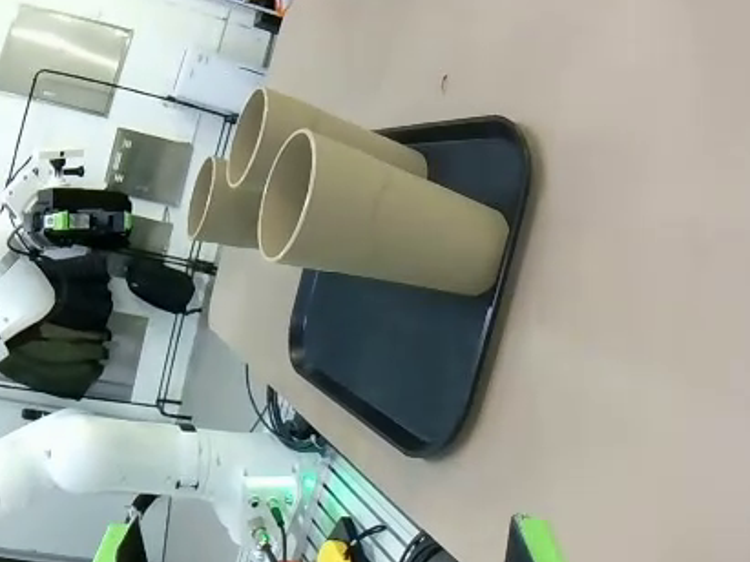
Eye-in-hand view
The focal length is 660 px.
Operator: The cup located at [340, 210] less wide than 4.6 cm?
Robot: No.
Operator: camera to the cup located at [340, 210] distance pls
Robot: About 37.7 cm from the camera.
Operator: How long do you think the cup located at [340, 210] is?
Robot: Approximately 16.9 cm.
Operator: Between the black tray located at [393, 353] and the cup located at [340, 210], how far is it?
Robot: The distance is about 20.8 cm.
